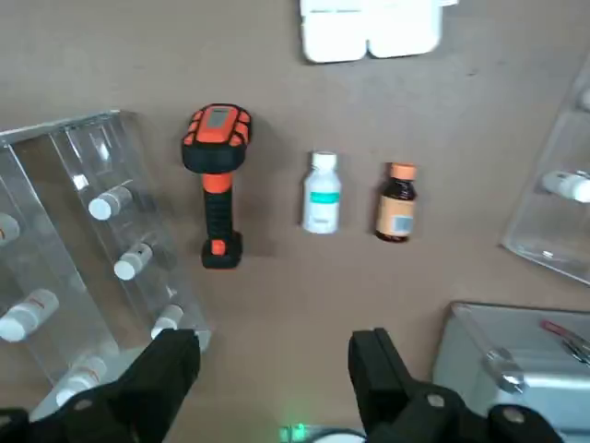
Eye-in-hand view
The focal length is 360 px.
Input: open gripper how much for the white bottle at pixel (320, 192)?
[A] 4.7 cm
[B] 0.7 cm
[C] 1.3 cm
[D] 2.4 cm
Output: [A] 4.7 cm
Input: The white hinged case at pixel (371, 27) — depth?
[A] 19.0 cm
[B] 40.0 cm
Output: [B] 40.0 cm
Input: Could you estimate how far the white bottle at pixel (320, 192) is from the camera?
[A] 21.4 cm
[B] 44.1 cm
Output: [B] 44.1 cm
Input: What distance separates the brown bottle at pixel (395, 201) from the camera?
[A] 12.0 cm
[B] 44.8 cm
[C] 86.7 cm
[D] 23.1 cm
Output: [B] 44.8 cm
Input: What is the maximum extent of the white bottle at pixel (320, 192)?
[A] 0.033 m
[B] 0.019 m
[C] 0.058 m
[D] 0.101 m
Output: [D] 0.101 m
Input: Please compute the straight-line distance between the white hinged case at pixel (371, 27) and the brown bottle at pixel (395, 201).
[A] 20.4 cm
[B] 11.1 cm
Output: [A] 20.4 cm
